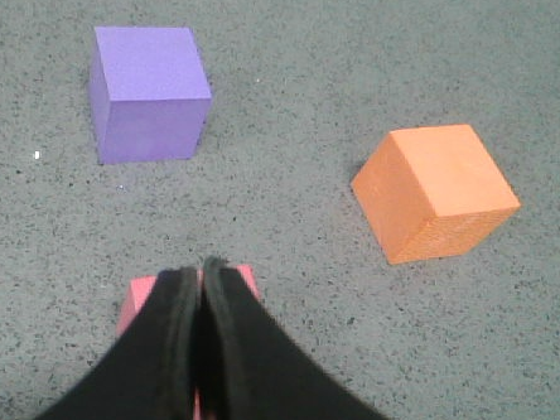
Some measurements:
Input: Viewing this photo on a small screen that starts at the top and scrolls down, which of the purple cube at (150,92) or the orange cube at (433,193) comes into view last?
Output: The orange cube.
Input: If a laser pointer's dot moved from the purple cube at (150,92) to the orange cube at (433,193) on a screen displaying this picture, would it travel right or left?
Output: Right.
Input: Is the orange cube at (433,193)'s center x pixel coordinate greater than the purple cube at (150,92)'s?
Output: Yes.
